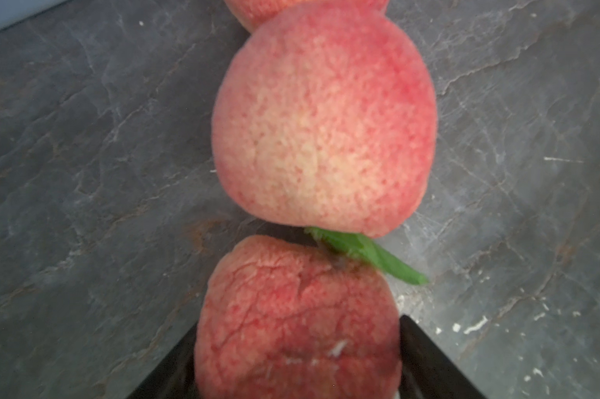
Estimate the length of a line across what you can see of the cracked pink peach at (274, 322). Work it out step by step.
True span ≈ 5.9 cm
Edge pixels: (198, 322), (398, 322)
Span in pixels = 398 - 198 = 200 px
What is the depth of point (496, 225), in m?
0.131
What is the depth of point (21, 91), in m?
0.110
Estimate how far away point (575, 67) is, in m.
0.146
